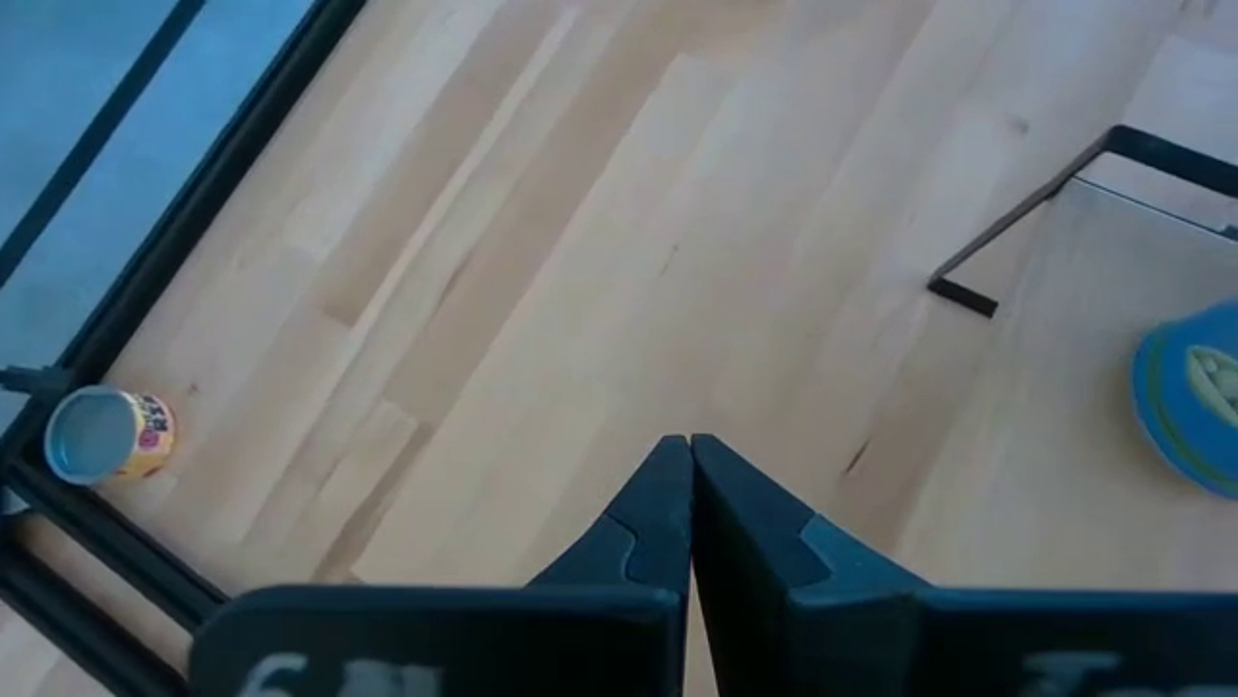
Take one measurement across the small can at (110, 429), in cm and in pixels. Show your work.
Actual size ≈ 5.9 cm
Edge pixels: (110, 388), (110, 477)
Apparent size = 477 - 388 = 89 px
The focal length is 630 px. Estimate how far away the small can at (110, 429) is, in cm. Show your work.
Depth = focal length · actual size / apparent size = 630 · 5.9 / 89 = 41.8 cm
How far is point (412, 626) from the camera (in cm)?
3.5
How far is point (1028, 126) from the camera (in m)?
0.41
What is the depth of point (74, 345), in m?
0.44
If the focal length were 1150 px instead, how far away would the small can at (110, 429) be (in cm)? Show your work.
Depth = focal length · actual size / apparent size = 1150 · 5.9 / 89 = 76.2 cm
